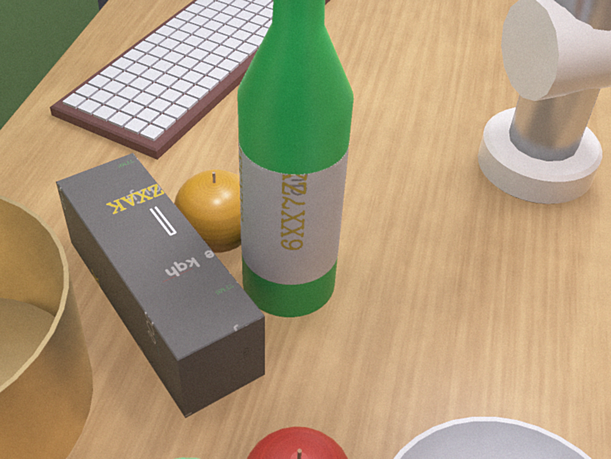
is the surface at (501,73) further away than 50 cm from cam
Yes
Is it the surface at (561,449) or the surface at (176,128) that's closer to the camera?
The surface at (561,449)
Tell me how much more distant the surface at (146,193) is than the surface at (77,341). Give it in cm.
Around 9.8 cm
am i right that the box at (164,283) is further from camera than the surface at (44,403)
Yes
